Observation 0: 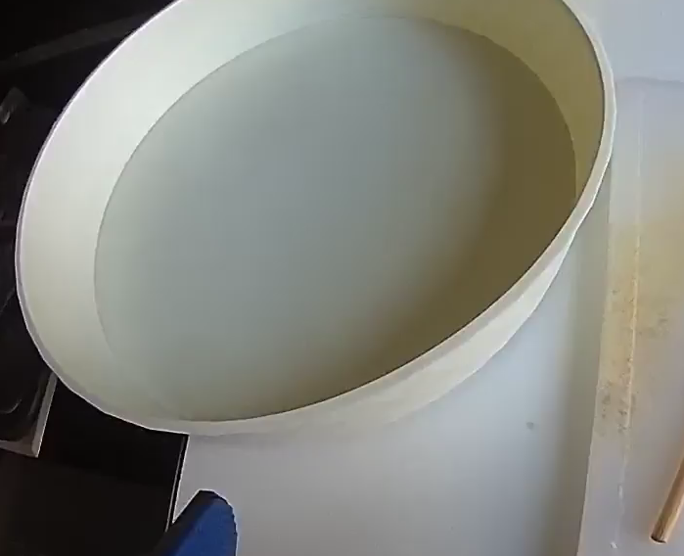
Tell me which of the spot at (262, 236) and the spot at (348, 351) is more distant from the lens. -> the spot at (262, 236)
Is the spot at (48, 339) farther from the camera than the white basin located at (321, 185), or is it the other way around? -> the white basin located at (321, 185)
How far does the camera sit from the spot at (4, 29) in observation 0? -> ~53 cm
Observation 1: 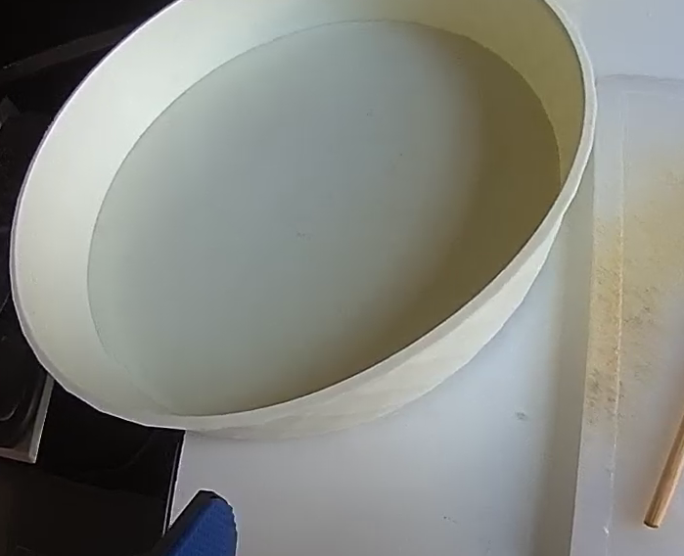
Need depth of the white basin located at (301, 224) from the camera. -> ~30 cm
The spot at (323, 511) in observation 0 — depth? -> ~25 cm
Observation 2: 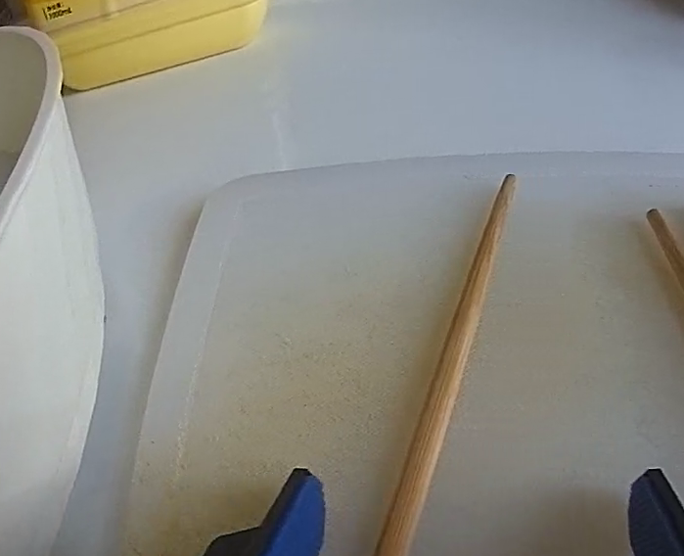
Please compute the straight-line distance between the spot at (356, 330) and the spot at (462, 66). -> ~17 cm
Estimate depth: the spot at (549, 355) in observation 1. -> ~25 cm
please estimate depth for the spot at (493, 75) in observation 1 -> ~31 cm
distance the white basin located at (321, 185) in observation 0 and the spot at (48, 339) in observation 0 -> ~15 cm
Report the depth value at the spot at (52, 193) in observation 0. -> ~30 cm
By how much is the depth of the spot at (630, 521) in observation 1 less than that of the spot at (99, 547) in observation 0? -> 8 cm
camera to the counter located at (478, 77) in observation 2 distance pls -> ~26 cm
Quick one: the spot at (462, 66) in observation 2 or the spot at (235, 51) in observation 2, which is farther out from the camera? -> the spot at (235, 51) in observation 2
